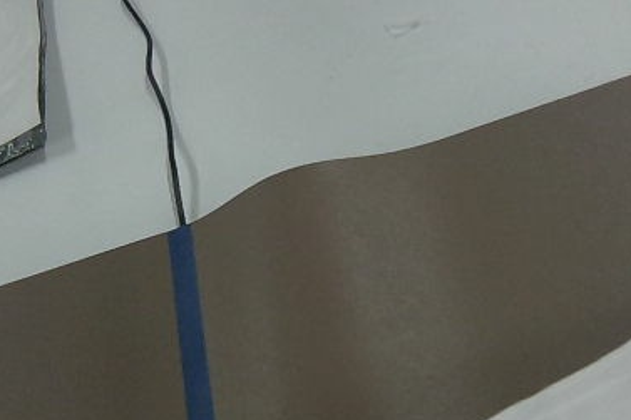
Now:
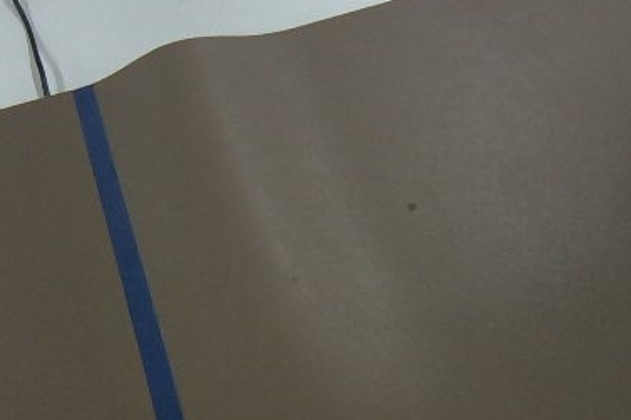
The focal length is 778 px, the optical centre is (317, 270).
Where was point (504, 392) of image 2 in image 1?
out of view
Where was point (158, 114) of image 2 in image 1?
[260, 265]
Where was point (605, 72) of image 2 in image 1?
out of view
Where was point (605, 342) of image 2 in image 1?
out of view
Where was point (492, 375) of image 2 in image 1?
out of view
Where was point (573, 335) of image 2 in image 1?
out of view
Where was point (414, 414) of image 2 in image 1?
out of view
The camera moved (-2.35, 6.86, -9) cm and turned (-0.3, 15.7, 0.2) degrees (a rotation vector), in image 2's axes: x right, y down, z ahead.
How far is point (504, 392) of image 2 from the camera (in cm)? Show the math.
In image 1: out of view, so can't triangulate
Estimated depth ≈ 29.1 cm
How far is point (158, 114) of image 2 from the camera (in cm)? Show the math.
In image 1: (260, 265)
Lens distortion: small
Without the rotation = (260, 265) rotated by (0.3, -15.7, -0.2) degrees = (35, 261)
Shift in y = 261 − 114 = 147 px
Pixels from centre = 261 − 270 = -9 px
Depth = (focal length × move down − pixels from centre × move ahead) ÷ shift = (778 × 6.86 − (-9) × (-9)) ÷ 147 = (5337.08 − 81) ÷ 147 = 5256.08 ÷ 147 = 35.8 cm
